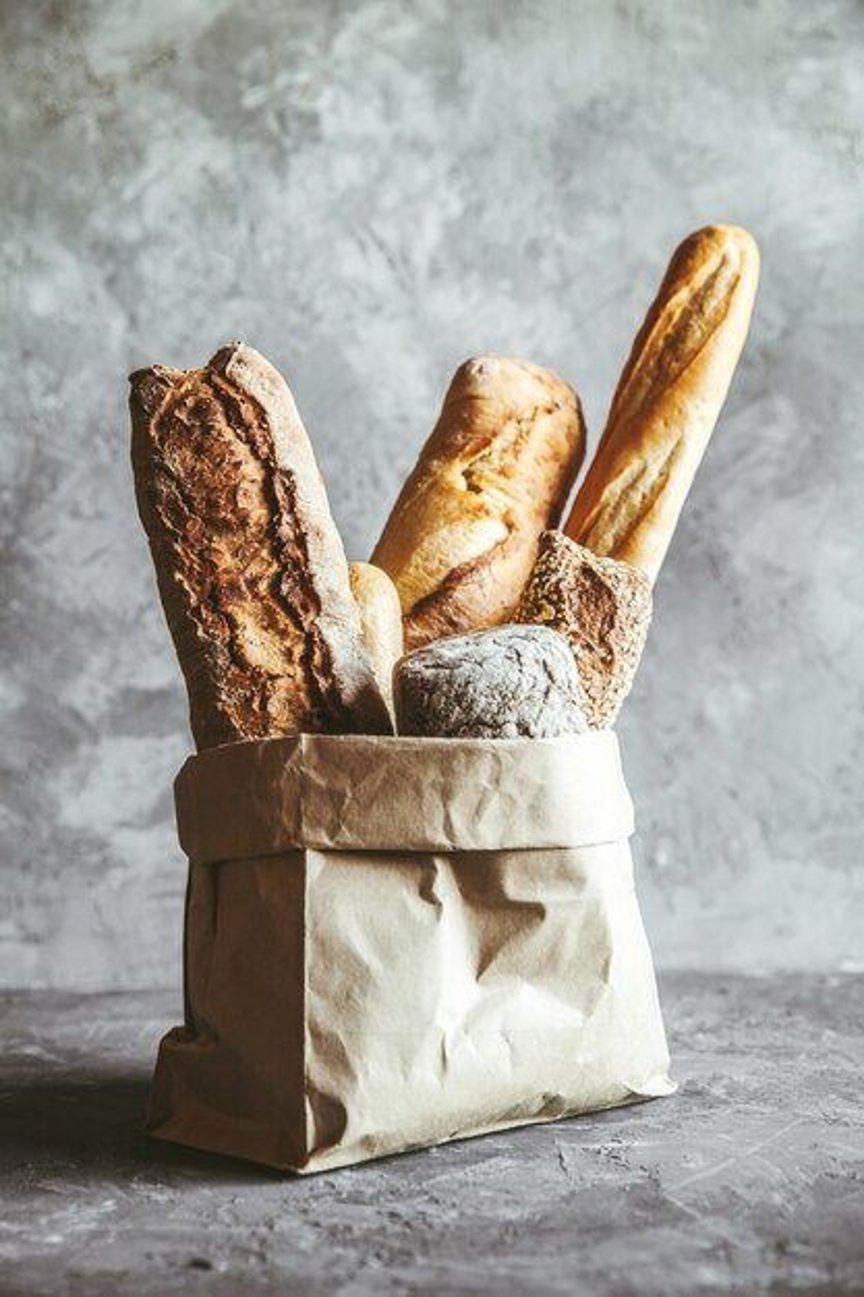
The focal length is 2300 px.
1. For my depth test, please say which of the kraft paper bag @ 402,945 and the golden baguette @ 668,400 is the farther object.
the golden baguette
2. width check, the kraft paper bag @ 402,945 vs 0.5ft: is it wider
Reply YES or NO.
YES
3. Grasp planning: width of the golden baguette @ 668,400? [feet]
0.2ft
